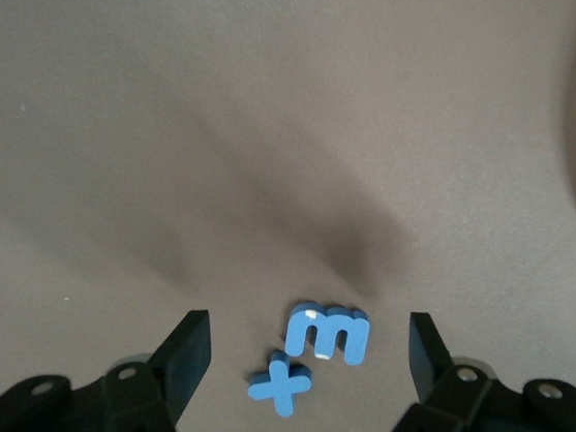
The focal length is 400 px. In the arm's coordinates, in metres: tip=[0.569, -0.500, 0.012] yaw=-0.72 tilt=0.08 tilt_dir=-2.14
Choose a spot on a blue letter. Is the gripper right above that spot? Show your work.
Blue letter: at (334, 320)
Where the gripper would land: (310, 325)
Error right in the image ≈ 0.011 m
Error up in the image ≈ 0.003 m
Image right, in the arm's axes = (cos(yaw), sin(yaw)) = (cos(-0.72), sin(-0.72)) = (0.752, -0.659)
Image up, in the arm's axes = (-sin(yaw), cos(yaw)) = (0.659, 0.752)
Move = error right × image right + error up × image up = 0.011 × (0.752, -0.659) + 0.003 × (0.659, 0.752) = (0.010, -0.005) m
Target = tip + move = (0.569, -0.500) + (0.010, -0.005) = (0.579, -0.505) m
Length of the move = √(0.010² + (-0.005)²) = 0.011 m
Lined up (within 0.02 m)? 0.011 < 0.02, so yes
